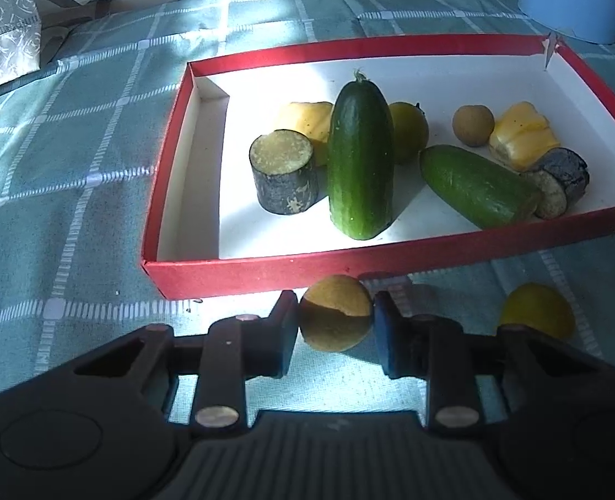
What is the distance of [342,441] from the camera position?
6.0cm

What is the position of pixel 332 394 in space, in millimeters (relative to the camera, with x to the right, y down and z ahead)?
(10, 62, 168)

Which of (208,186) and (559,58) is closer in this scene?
(208,186)

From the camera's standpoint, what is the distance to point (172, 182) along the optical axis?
0.23m

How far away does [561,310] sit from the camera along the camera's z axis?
150 millimetres

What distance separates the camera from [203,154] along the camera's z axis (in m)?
0.26

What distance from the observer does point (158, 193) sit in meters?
0.20

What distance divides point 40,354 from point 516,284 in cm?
24.6

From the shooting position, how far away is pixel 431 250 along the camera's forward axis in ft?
0.59

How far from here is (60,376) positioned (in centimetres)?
7.0

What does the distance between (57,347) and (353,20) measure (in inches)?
15.63

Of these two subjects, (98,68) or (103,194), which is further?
(98,68)

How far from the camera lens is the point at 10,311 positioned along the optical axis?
19.2 centimetres

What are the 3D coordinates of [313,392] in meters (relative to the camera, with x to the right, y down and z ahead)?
(0.002, 0.061, 0.169)

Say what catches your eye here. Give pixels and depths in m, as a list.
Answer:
- green tomato [537,311]: 0.151 m
- small brown kiwi [335,311]: 0.141 m
- red tray [461,248]: 0.182 m

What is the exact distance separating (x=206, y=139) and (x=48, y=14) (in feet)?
1.21

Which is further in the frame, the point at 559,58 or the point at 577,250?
the point at 559,58

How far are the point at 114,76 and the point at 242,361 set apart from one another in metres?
0.37
